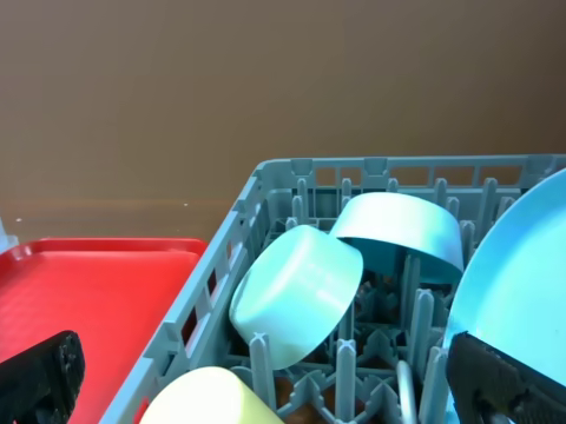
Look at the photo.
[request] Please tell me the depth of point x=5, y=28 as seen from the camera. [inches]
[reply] Roughly 23.2in
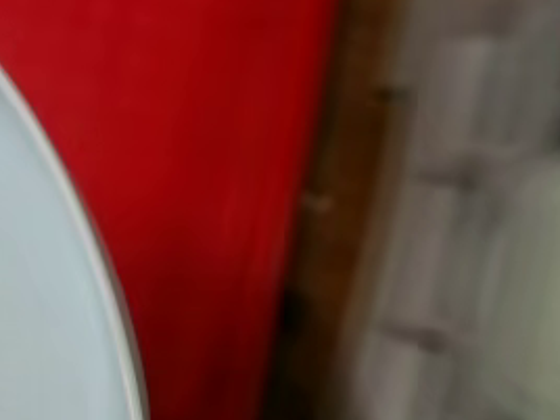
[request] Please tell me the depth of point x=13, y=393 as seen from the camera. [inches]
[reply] Roughly 4.3in
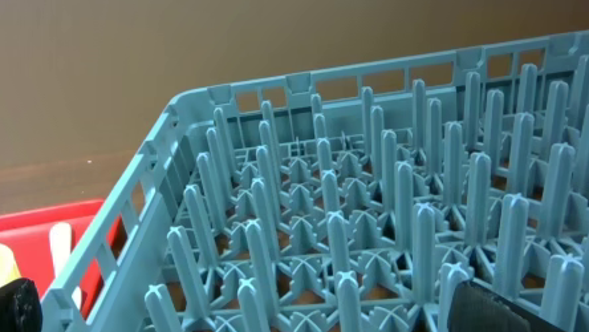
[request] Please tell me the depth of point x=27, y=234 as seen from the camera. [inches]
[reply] Roughly 18.0in
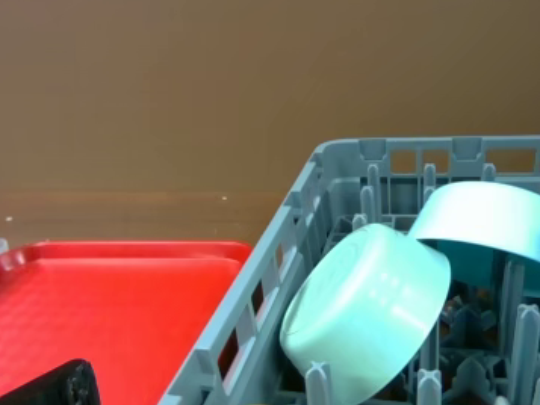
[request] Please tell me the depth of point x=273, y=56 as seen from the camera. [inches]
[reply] Roughly 23.6in
